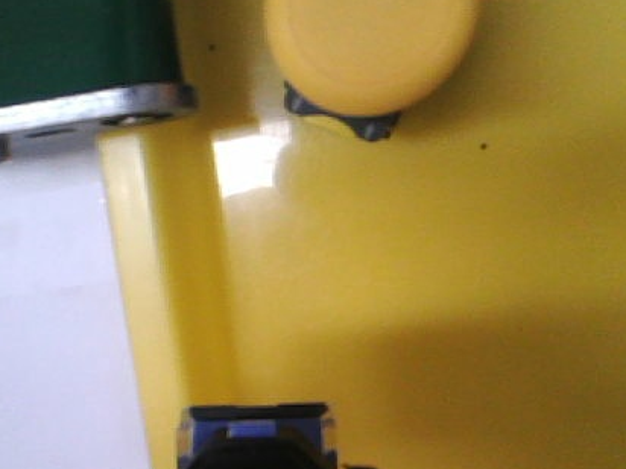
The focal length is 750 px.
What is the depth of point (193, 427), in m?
0.12
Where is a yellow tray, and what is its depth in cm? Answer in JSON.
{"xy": [485, 281], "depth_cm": 21.6}
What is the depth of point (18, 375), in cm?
24.4
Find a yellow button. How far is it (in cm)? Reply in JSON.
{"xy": [363, 49], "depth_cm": 13.8}
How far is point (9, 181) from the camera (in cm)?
23.3
